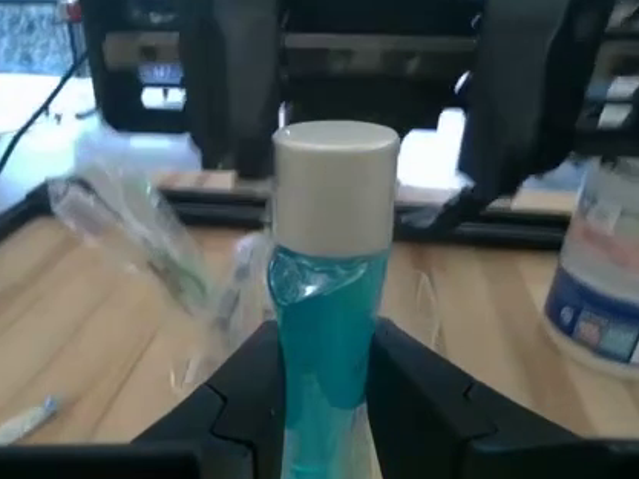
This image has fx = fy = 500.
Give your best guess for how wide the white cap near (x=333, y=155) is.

2.2 cm

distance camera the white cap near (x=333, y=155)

8.5 cm

